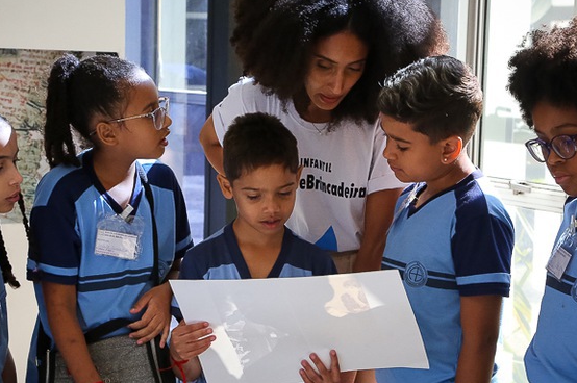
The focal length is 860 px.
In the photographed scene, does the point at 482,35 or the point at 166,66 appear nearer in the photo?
the point at 482,35

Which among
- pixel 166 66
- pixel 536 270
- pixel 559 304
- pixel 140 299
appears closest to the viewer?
pixel 559 304

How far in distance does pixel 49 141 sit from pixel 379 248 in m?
0.86

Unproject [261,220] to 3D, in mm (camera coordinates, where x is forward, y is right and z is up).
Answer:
(1926, -60, -64)

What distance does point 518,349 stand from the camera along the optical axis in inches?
131

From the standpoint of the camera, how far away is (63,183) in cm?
202

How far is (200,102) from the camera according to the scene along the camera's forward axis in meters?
4.89

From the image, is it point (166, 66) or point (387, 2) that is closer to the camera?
point (387, 2)

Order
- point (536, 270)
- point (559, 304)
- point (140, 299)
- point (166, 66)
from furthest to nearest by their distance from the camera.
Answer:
point (166, 66)
point (536, 270)
point (140, 299)
point (559, 304)

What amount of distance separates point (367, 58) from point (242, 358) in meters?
0.80

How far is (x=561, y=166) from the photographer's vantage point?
1668mm

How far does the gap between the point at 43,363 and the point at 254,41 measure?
0.95 m

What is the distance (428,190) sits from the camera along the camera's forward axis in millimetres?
1888

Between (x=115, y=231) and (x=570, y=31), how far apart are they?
111 cm

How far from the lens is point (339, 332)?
1782mm

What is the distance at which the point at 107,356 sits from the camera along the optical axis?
2.00 meters

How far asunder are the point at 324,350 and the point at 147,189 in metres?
0.64

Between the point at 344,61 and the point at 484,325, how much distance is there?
28.0 inches

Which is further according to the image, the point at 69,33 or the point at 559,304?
the point at 69,33

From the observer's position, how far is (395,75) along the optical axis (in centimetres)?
193

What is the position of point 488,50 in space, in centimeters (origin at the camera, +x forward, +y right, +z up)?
(327, 76, 53)

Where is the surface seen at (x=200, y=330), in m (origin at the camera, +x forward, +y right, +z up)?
(1.82, -0.19, -0.30)

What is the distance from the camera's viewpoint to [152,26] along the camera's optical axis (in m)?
5.10
